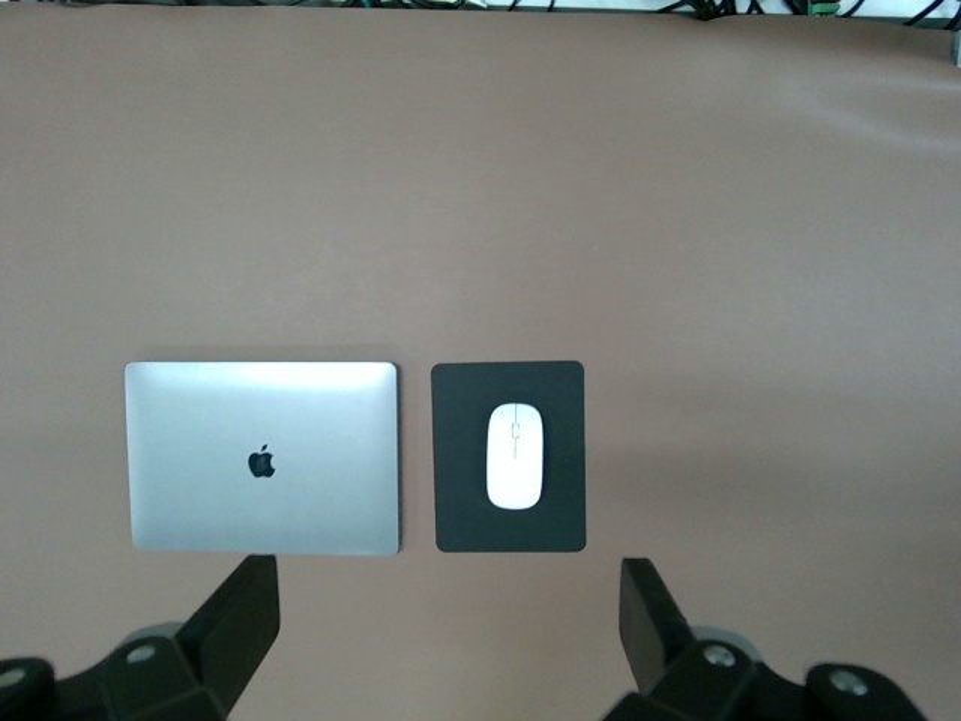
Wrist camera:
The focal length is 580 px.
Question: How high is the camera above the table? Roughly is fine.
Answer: 625 millimetres

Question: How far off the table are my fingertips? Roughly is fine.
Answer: 465 millimetres

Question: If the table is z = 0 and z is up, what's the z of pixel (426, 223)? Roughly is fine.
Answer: 0 millimetres

